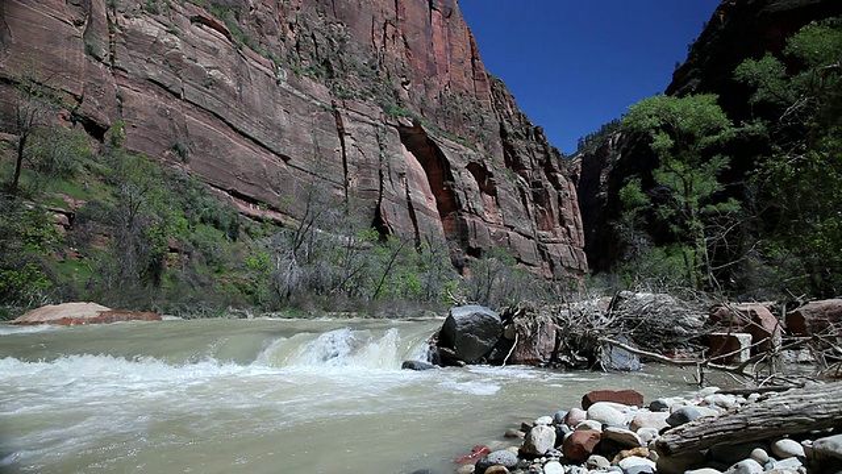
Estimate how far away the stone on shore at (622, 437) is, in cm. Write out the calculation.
Endpoints: (602, 430), (642, 445)
Actual size ≈ 28.8 cm
Size in the image = sqrt((642 - 602)^2 + (445 - 430)^2) = 43 px
Focal length ≈ 480 px
Depth = focal length * actual size / size in the image = 480 * 28.8 / 43 = 321.5 cm
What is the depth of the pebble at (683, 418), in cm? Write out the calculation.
Endpoints: (666, 422), (697, 410)
Actual size ≈ 23.7 cm
Size in the image = sqrt((697 - 666)^2 + (422 - 410)^2) = 33 px
Depth = focal length * actual size / size in the image = 480 * 23.7 / 33 = 344.7 cm
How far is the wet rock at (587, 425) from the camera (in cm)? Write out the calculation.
Endpoints: (577, 425), (602, 427)
Actual size ≈ 19.5 cm
Size in the image = sqrt((602 - 577)^2 + (427 - 425)^2) = 25 px
Depth = focal length * actual size / size in the image = 480 * 19.5 / 25 = 374.4 cm
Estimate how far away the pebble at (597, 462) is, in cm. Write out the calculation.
Endpoints: (585, 461), (610, 464)
Actual size ≈ 16.3 cm
Size in the image = sqrt((610 - 585)^2 + (464 - 461)^2) = 25 px
Depth = focal length * actual size / size in the image = 480 * 16.3 / 25 = 313.0 cm
